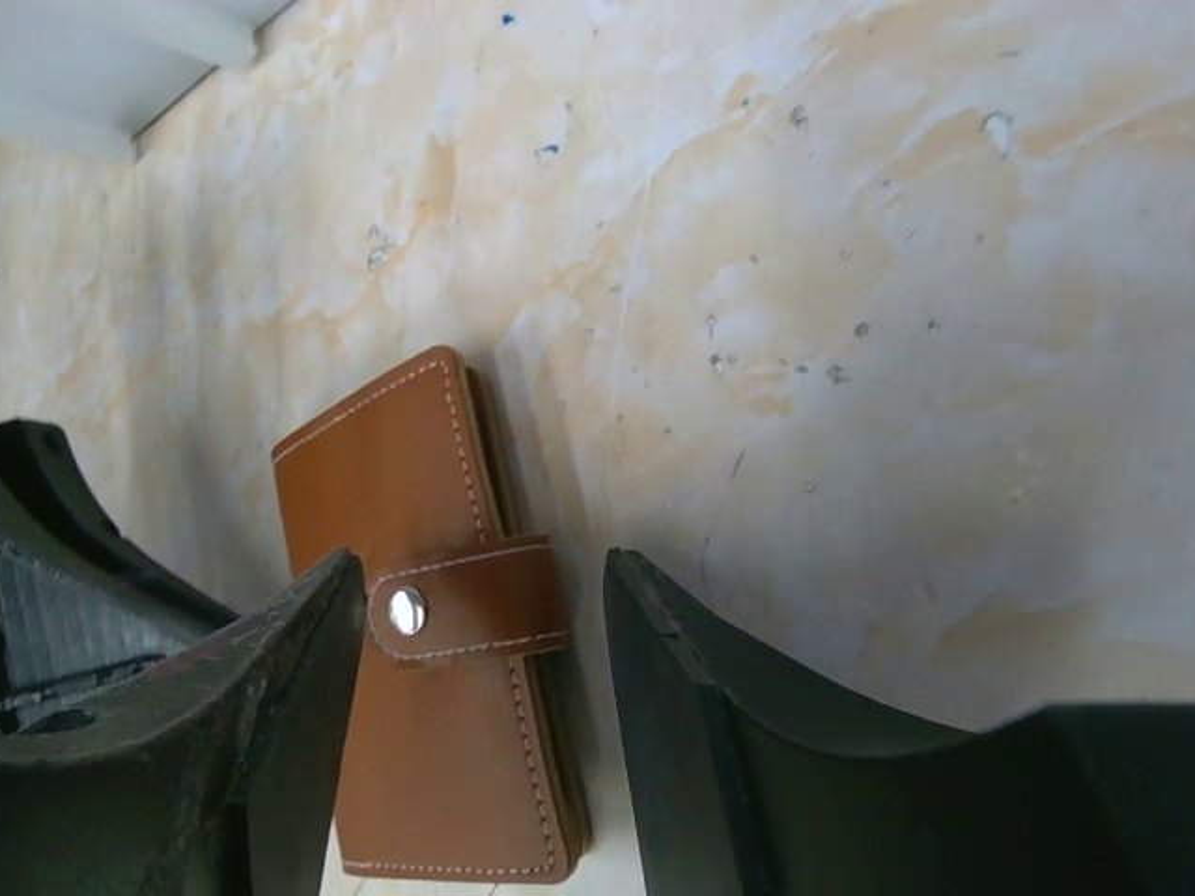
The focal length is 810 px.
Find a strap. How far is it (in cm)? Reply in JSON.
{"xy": [490, 605], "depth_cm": 15.3}
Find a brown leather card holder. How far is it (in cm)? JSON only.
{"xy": [458, 811], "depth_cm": 16.1}
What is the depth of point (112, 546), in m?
0.226
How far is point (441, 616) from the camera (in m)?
0.158
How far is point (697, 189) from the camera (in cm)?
14.4
